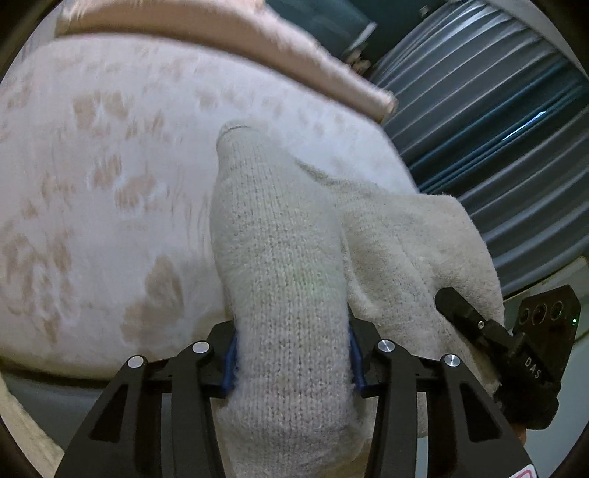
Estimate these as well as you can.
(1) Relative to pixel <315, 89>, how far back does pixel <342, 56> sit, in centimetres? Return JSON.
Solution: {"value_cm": 60.1}
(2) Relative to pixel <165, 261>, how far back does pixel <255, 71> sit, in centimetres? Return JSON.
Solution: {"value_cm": 34.5}
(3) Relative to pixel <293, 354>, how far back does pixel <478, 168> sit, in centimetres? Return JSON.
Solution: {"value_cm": 92.6}
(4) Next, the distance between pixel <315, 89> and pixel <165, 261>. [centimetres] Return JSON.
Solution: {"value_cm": 91.1}
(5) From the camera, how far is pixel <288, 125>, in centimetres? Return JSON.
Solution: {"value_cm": 51.2}
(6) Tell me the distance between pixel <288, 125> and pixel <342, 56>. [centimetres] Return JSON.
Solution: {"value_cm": 161.4}
